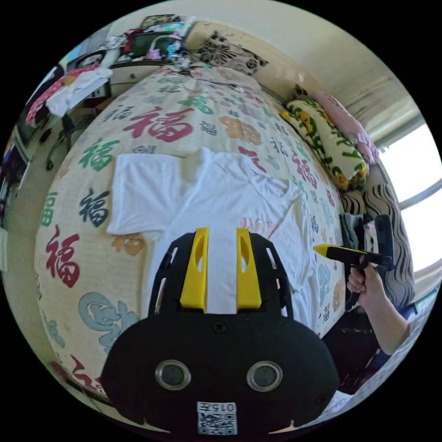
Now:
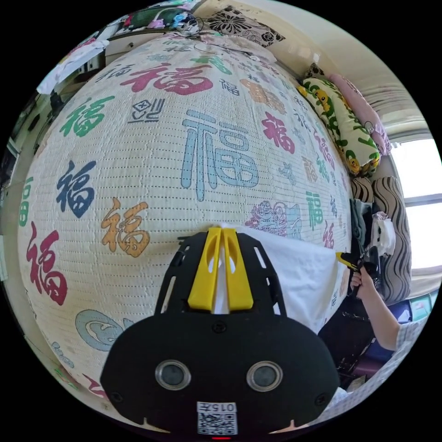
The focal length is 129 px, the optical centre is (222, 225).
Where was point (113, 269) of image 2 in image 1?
[117, 263]
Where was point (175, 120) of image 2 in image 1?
[164, 164]
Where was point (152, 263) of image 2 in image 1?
[143, 260]
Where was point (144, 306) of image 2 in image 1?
[135, 292]
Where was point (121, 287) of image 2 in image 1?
[121, 276]
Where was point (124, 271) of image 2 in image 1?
[124, 265]
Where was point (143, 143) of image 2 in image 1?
[142, 181]
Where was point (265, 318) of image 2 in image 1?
on the gripper
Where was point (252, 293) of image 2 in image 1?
on the gripper
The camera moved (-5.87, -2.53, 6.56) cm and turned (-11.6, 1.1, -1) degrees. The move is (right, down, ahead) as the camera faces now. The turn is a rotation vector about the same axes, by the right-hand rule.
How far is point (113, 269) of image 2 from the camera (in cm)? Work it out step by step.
Match in image 1: (117, 263)
Lens distortion: too large to triangulate
Depth by eye ≈ 11.4 cm
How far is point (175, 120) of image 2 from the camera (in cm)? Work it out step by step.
Match in image 1: (164, 164)
Lens distortion: too large to triangulate
Depth by eye ≈ 15.0 cm
